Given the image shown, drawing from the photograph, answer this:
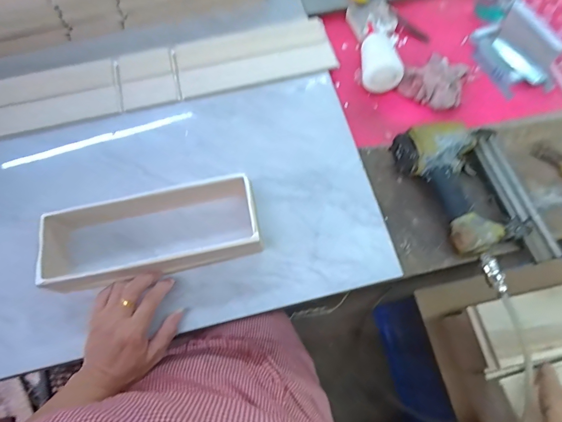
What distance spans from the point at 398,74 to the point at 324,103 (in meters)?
0.132

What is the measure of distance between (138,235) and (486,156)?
0.528 m

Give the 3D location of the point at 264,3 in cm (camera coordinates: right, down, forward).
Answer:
(-3.3, -40.5, 68.6)

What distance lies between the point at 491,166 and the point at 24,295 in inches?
26.95

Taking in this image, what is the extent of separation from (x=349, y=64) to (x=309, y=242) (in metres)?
0.357

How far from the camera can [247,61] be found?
2.048 ft

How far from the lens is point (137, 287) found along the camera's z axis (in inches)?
16.92

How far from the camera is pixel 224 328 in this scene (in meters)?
0.546

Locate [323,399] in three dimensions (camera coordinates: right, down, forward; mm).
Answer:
(66, 291, 542)

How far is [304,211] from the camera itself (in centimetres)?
52.3

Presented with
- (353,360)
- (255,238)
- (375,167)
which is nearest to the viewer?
(255,238)

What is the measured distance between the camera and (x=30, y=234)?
1.658 feet

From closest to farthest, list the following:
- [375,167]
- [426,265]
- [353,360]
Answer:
[426,265] → [375,167] → [353,360]

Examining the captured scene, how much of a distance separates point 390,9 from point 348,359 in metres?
0.961

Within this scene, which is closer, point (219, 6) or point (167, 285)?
point (167, 285)

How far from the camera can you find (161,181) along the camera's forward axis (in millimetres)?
567

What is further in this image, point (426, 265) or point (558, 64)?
point (558, 64)

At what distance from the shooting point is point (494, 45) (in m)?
0.657

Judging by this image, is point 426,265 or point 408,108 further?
point 408,108

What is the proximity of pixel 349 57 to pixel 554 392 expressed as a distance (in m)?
0.615

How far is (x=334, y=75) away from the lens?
63.0 cm

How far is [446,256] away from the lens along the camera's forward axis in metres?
0.498

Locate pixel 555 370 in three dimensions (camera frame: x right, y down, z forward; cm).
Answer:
(43.1, 25.0, 55.1)
